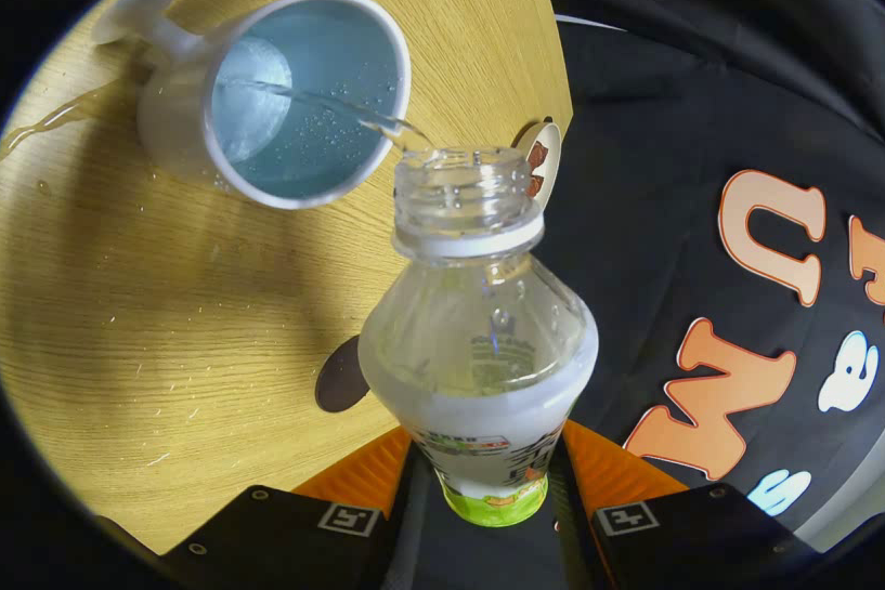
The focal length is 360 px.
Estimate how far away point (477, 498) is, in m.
0.122
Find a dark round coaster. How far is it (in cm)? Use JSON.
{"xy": [339, 389], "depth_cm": 36.2}
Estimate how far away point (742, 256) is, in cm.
62.3
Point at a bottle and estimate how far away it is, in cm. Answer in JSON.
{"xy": [479, 332], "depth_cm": 7.9}
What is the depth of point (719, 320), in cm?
60.7
